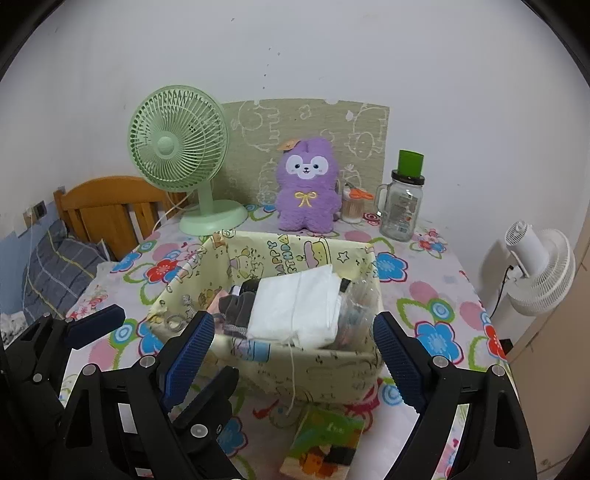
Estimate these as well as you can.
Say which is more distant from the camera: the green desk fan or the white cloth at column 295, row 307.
green desk fan
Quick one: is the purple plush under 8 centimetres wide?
Nope
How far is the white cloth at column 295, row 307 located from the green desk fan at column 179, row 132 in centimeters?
34.7
